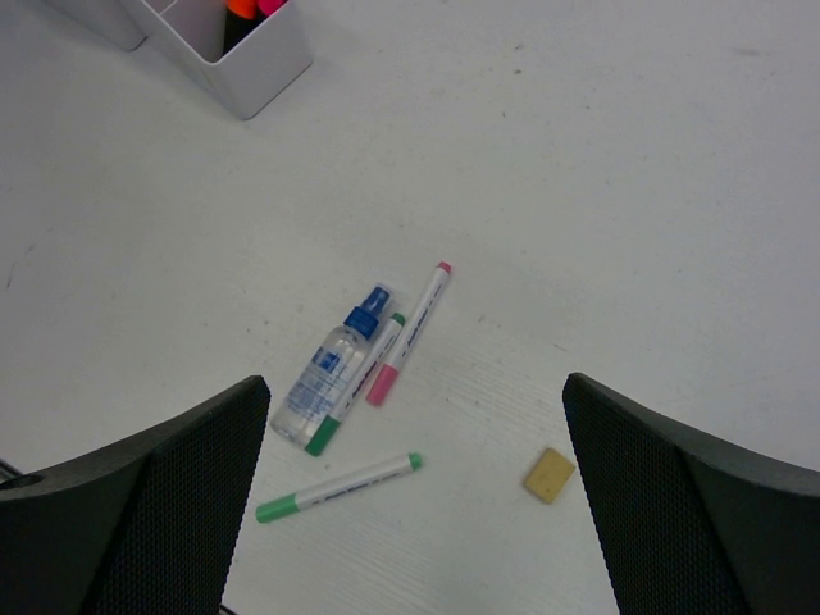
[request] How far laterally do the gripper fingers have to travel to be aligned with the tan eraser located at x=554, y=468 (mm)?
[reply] Right 94 millimeters.
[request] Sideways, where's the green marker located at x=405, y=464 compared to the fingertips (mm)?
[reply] Left 9 millimeters.
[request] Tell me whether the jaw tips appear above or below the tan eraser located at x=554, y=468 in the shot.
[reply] Above.
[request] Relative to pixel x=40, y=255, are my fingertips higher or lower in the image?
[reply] Lower.
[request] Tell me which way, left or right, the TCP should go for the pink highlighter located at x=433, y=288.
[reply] Right.
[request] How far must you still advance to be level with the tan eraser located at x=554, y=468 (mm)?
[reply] 59 millimeters.
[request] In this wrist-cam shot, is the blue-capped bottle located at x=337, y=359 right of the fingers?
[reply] No.
